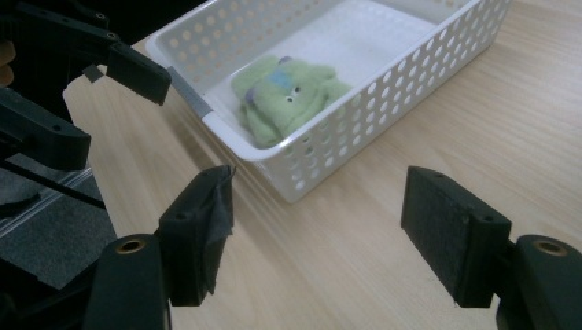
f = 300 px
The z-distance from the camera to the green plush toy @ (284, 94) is 26 cm.
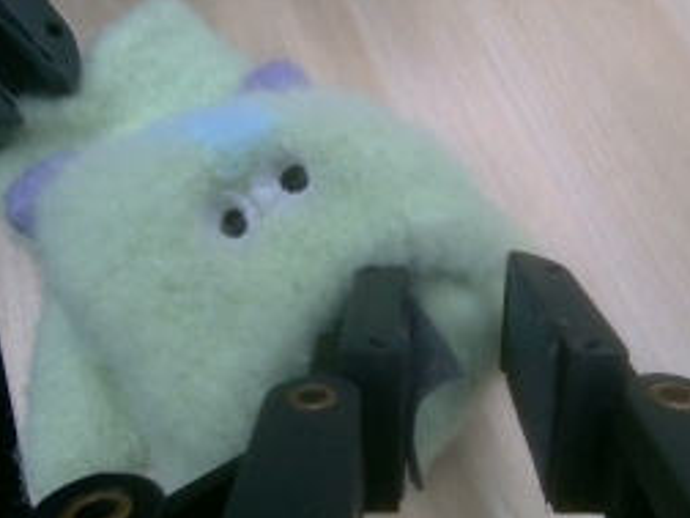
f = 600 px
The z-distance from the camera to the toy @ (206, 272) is 10 cm.
